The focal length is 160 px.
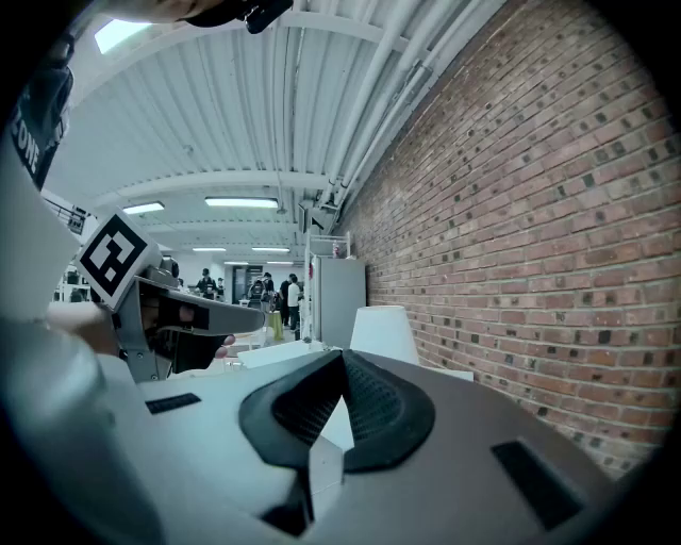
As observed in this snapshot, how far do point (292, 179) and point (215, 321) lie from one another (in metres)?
2.700

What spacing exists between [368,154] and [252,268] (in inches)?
171.03

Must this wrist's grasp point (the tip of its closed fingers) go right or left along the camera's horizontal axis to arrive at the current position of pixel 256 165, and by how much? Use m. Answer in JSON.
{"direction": "left", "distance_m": 1.323}

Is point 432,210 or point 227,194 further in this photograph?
point 227,194

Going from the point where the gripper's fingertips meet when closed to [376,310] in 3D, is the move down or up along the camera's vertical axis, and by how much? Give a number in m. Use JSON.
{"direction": "down", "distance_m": 0.055}

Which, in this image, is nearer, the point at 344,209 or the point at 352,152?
the point at 352,152

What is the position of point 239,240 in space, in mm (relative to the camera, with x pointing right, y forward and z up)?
(-2974, 4202, 908)

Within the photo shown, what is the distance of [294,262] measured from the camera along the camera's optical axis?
4.467 metres

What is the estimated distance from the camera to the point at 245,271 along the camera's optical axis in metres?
4.392

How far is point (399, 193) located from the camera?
1.254 meters

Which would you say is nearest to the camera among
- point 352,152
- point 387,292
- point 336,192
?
point 387,292

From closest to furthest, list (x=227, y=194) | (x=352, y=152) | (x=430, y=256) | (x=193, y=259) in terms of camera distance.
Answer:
(x=430, y=256) → (x=352, y=152) → (x=227, y=194) → (x=193, y=259)

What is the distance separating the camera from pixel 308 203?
300.5 centimetres

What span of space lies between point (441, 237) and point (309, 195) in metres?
2.735

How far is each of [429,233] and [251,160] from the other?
2.595 m

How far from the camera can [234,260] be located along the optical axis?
423.6 centimetres

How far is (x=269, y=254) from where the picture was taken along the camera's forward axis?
4.331 meters

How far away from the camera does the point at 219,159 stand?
1.843 meters

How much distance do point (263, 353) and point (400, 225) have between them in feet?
4.727

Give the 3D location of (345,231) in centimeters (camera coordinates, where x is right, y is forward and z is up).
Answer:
(6.6, 292.7, 73.4)

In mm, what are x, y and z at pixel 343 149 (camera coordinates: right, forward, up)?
(15, 1424, 1251)

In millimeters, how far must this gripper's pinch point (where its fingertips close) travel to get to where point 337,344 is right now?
1712

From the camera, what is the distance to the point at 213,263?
434.3 centimetres

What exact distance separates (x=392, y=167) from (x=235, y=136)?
2.030 m

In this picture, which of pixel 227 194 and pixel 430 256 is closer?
pixel 430 256

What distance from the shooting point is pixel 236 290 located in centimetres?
430.2

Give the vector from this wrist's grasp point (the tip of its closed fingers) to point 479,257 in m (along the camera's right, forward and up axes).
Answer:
(0.648, 0.508, 0.118)
